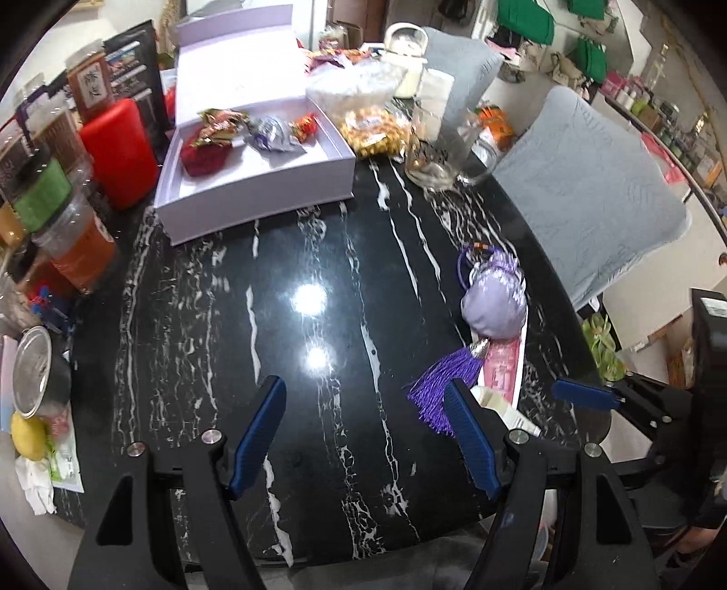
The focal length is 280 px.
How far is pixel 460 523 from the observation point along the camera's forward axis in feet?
0.543

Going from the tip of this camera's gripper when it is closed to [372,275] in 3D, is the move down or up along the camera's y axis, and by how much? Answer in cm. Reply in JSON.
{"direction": "up", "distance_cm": 6.5}

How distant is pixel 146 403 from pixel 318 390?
159mm

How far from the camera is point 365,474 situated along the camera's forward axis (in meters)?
0.182

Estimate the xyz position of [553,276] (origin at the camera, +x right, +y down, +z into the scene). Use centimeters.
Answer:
(24.9, -4.1, 30.1)

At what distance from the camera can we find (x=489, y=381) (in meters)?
0.218

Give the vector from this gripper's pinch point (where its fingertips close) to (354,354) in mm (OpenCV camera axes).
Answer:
(-6, 4, 96)

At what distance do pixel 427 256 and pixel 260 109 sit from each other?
35.3 cm

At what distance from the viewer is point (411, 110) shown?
486 millimetres

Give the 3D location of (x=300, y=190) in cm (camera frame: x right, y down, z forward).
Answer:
(-6.7, -12.7, 28.0)

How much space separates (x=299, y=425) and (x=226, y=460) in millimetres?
136

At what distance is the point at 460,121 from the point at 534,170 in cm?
34.5

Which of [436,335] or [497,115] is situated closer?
[436,335]

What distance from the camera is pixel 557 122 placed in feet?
1.350

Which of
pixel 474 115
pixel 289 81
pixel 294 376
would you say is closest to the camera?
pixel 294 376

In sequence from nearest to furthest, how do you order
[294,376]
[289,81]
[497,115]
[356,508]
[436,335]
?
[356,508] < [294,376] < [436,335] < [289,81] < [497,115]

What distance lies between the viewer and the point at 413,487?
180mm

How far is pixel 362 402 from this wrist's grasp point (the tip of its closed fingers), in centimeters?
8.8

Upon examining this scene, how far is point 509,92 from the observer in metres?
1.427

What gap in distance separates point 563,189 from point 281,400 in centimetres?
63.9

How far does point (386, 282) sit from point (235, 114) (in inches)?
12.41

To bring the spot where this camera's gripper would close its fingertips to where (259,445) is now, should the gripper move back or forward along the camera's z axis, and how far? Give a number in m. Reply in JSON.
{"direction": "back", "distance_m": 0.049}

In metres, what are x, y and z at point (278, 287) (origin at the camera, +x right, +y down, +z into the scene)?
(-0.077, -0.019, 0.249)

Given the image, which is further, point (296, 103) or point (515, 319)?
point (296, 103)

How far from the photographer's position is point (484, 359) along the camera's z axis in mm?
225

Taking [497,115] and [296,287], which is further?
[497,115]

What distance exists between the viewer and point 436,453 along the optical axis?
0.194 meters
